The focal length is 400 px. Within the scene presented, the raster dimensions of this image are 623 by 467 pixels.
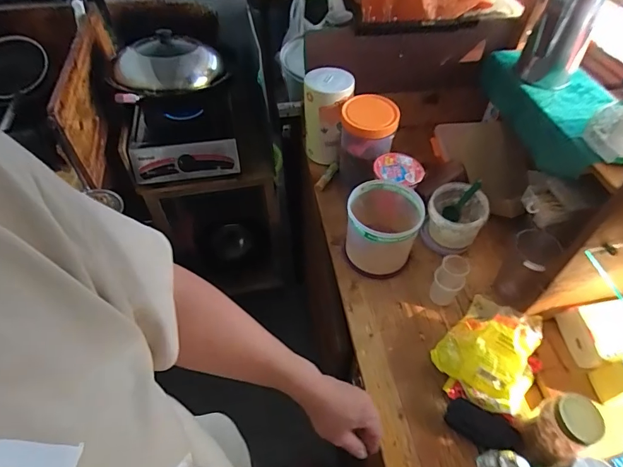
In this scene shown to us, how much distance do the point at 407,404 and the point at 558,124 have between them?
616 millimetres

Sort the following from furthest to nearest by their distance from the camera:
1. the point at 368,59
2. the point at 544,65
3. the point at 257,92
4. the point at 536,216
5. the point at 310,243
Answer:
the point at 310,243, the point at 257,92, the point at 368,59, the point at 544,65, the point at 536,216

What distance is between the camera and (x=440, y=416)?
0.63 metres

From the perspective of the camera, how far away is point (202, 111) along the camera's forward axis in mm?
1193

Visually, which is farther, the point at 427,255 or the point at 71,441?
the point at 427,255

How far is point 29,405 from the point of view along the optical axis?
0.19 meters

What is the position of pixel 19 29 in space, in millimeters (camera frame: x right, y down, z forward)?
(-908, -637, 1319)

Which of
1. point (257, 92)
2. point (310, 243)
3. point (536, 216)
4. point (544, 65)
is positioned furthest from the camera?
point (310, 243)

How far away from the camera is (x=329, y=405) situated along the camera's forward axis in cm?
52.5

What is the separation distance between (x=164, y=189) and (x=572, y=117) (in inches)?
41.36

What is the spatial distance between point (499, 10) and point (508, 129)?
30.2 cm

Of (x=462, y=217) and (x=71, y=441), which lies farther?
(x=462, y=217)

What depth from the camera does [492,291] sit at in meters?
0.80

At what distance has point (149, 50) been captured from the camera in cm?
117.2

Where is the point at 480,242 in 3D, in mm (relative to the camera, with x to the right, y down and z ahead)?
(372, 20, 856)

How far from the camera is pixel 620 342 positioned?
61.0cm

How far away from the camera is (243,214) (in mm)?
1682

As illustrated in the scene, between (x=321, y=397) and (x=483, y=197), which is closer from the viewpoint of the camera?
(x=321, y=397)

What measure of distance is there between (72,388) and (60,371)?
0.44 inches

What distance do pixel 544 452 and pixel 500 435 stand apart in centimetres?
6.2

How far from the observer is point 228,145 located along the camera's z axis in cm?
112.5

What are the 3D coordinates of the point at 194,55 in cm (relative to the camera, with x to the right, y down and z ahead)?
(-32.2, -49.2, 113.1)

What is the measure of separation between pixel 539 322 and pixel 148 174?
40.85 inches
